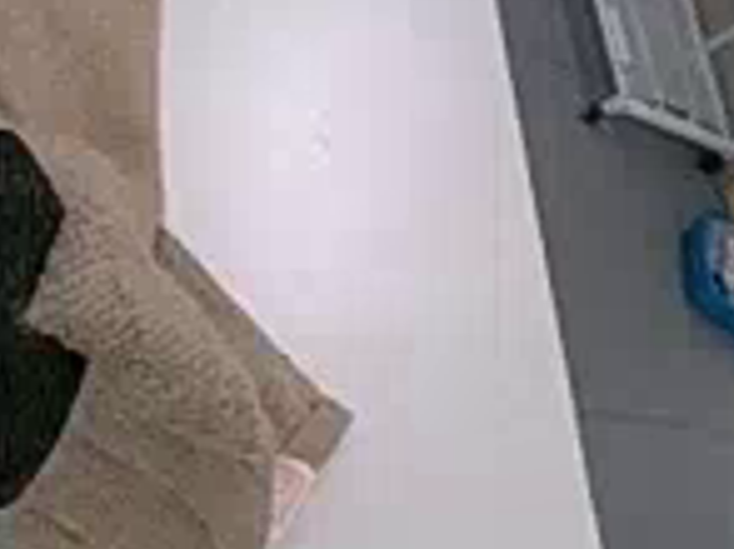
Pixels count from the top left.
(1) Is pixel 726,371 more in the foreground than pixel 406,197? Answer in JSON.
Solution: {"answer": false}
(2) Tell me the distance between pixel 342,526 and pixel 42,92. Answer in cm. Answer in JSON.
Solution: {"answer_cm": 18.9}
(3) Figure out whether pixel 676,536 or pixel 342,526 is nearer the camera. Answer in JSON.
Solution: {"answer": "pixel 342,526"}
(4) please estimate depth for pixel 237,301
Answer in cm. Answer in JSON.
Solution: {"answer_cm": 42.1}
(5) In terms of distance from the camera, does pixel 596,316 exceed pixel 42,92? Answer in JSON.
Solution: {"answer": true}
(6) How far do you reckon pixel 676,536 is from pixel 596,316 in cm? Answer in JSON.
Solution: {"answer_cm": 40.7}
